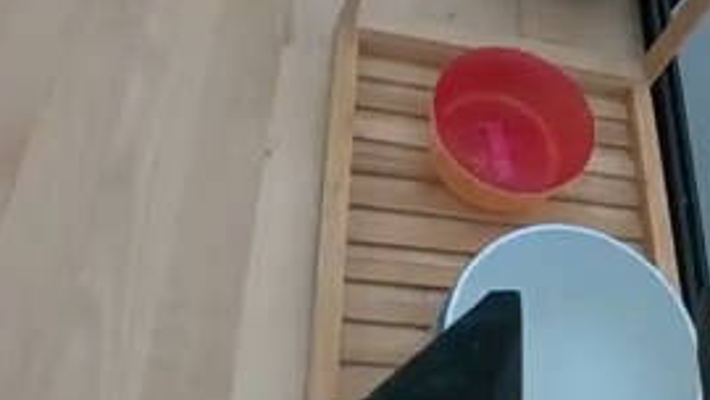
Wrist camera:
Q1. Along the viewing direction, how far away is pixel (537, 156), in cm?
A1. 61.2 cm

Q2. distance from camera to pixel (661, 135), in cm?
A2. 64.8 cm

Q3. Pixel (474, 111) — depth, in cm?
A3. 61.4 cm

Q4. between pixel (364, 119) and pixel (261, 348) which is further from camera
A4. pixel (364, 119)

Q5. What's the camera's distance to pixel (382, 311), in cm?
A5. 54.6 cm

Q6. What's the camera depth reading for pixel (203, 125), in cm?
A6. 59.6 cm

